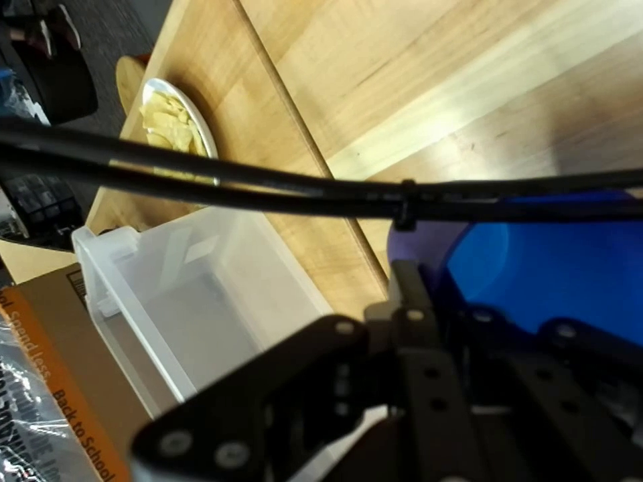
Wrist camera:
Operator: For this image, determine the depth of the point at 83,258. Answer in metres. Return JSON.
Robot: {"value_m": 0.449}
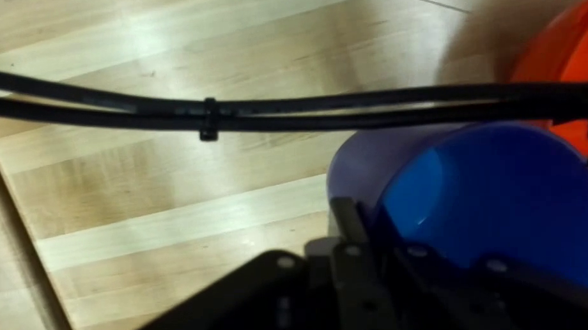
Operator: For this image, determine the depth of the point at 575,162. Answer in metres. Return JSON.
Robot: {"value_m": 0.171}
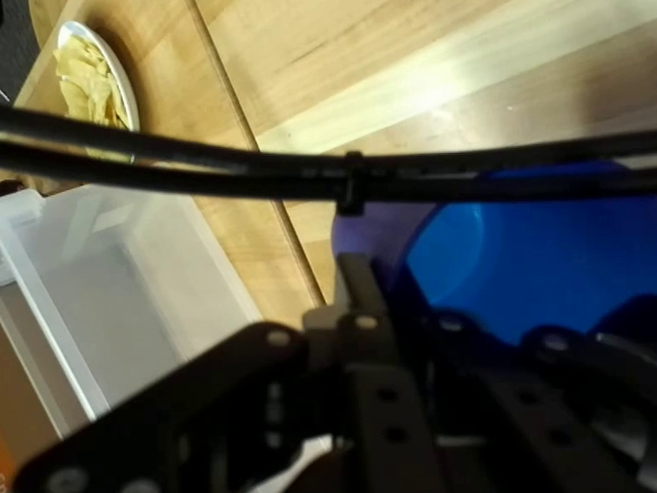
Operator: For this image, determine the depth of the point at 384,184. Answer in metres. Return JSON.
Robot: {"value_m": 0.143}
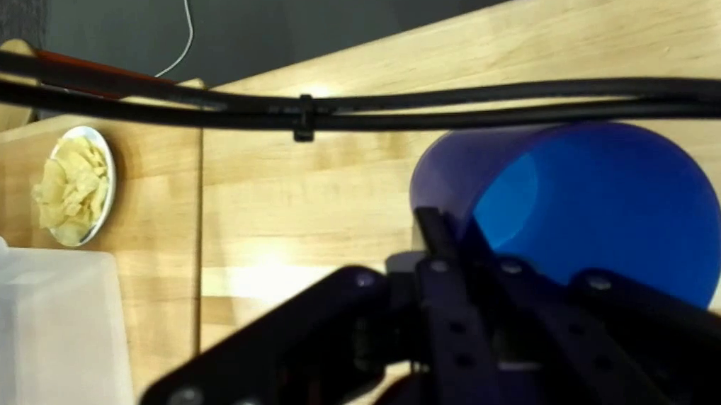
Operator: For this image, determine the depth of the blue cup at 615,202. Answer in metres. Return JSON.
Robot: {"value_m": 0.196}
